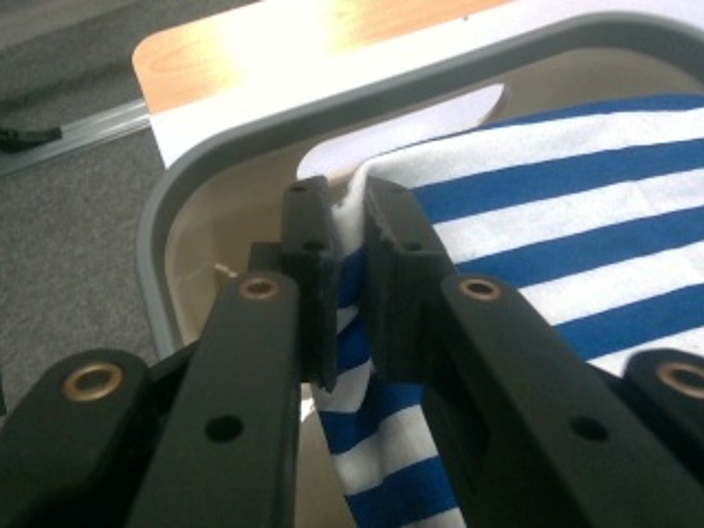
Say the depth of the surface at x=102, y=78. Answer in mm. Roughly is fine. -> Estimated at 1199 mm.
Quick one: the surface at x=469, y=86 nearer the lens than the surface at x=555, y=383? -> no
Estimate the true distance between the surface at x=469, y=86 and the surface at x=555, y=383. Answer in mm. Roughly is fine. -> It's about 127 mm.
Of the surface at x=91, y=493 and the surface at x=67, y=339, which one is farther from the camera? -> Looks like the surface at x=67, y=339.
